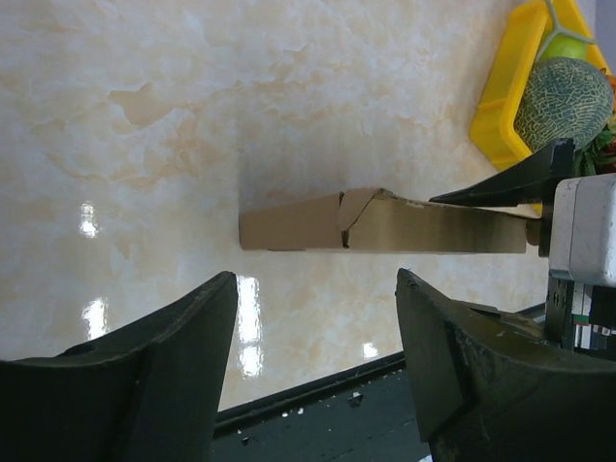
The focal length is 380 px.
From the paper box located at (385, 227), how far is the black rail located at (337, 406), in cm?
about 26 centimeters
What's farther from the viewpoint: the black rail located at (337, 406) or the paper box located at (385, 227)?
the black rail
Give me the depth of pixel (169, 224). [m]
about 0.29 meters
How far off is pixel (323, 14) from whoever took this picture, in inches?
about 14 inches
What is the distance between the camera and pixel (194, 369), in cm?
about 10 centimeters
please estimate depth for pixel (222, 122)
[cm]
about 30 centimeters
